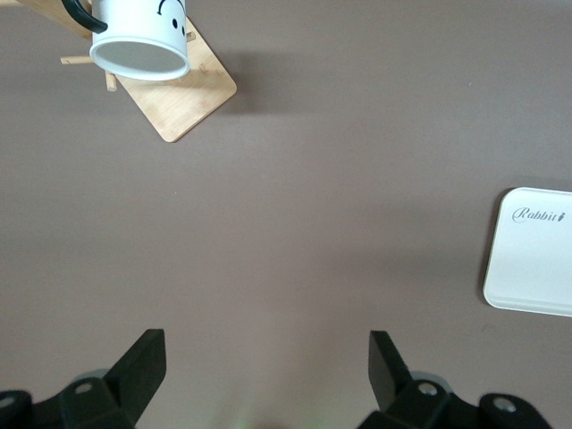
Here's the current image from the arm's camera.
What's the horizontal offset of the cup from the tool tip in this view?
I'd say 0.116m to the left.
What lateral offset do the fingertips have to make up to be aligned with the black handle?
Around 0.149m to the left.
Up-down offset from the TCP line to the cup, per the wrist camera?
That's 0.206m up, gripper frame.
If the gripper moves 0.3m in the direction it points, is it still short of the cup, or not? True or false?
False.
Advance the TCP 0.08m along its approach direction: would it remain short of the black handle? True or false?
True.
